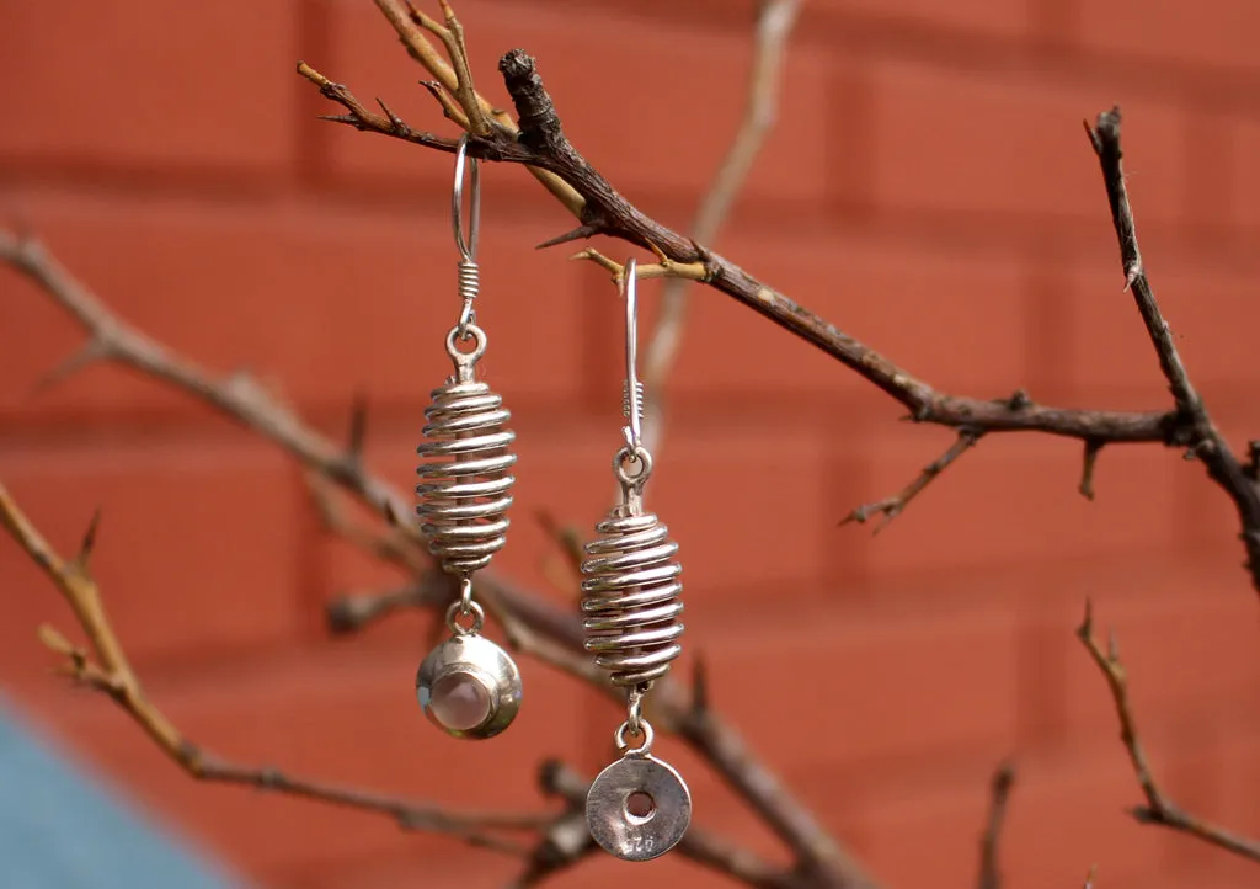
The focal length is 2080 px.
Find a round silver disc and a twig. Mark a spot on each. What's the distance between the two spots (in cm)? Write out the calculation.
Round silver disc: at (637, 807), depth ≈ 16.5 cm
Twig: at (753, 291), depth ≈ 15.8 cm
Difference across the image ≈ 4.2 cm
Depth difference = 16.5 − 15.8 = 0.7 cm
Straight-line distance = √(difference across the image² + depth difference²) = √(4.2² + 0.7²) = 4.3 cm
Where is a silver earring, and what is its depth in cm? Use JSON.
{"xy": [466, 509], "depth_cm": 16.7}
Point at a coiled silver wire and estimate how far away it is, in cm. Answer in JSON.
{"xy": [466, 475], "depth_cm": 16.8}
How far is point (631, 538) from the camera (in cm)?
16.2
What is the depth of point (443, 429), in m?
0.168
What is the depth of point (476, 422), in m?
0.167
